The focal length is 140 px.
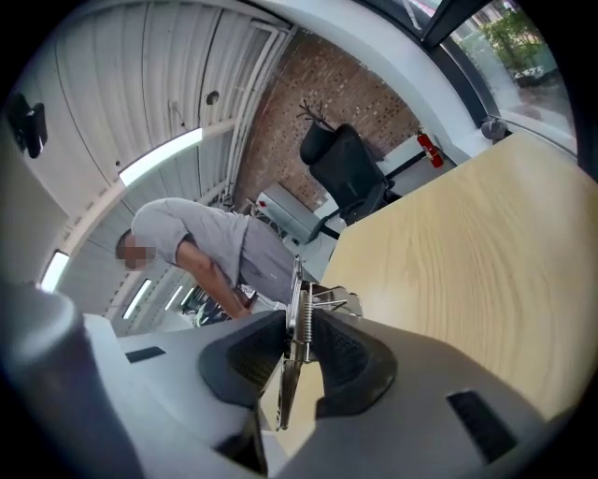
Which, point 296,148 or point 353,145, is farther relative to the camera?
point 296,148

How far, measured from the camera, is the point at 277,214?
3.145 meters

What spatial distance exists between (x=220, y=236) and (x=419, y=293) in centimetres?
65.0

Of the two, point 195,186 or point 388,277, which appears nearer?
point 388,277

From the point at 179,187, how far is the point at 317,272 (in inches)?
123.15

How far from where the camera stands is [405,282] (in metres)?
0.200

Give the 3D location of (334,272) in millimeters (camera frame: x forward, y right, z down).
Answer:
(404, 101, 95)

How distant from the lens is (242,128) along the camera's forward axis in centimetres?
211.1

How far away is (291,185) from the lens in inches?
120.89

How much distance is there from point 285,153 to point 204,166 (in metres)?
1.776

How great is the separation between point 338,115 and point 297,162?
115.6 centimetres

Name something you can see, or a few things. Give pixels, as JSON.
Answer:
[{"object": "clip", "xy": [298, 304]}]

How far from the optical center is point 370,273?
0.284m

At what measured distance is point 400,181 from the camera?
1.747m

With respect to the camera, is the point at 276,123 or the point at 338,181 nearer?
the point at 338,181

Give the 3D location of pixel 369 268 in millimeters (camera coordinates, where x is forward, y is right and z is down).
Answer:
(296, 155, 64)

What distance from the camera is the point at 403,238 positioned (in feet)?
0.863

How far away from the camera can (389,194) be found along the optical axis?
2.152ft
